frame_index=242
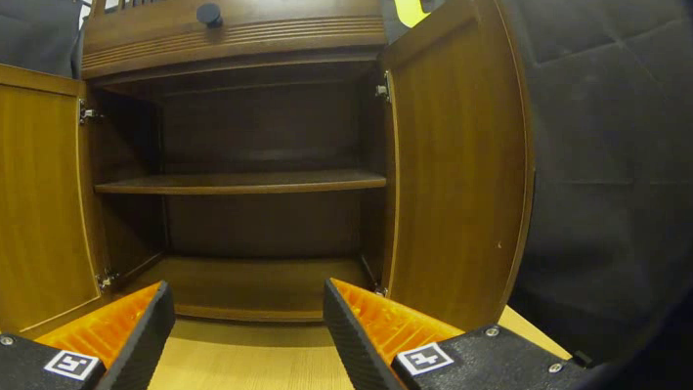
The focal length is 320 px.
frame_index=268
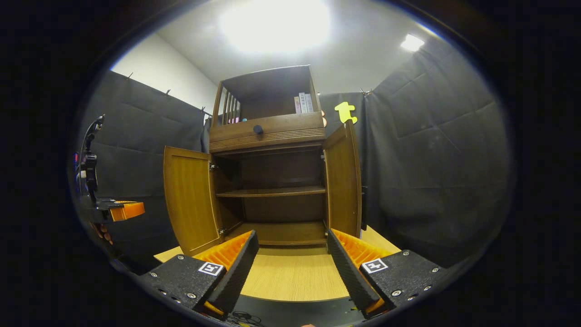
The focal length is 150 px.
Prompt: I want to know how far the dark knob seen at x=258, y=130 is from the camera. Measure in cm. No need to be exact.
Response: roughly 59 centimetres

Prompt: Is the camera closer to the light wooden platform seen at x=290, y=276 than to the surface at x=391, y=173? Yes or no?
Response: yes

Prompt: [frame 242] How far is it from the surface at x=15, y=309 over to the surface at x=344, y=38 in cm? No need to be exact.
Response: roughly 72 centimetres

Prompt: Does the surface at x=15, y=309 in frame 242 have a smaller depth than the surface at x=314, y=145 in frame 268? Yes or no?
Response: yes

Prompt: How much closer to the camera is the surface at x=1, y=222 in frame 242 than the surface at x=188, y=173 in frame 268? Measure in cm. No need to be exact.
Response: 25 centimetres

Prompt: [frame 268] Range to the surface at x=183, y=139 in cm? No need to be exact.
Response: roughly 112 centimetres

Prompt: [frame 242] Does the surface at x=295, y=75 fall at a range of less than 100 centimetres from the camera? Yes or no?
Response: yes

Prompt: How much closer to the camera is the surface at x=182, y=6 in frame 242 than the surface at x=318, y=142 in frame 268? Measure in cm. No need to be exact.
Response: 22 centimetres

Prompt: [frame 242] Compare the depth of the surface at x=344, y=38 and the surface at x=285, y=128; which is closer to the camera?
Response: the surface at x=344, y=38

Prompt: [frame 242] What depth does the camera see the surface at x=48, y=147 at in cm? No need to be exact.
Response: roughly 32 centimetres

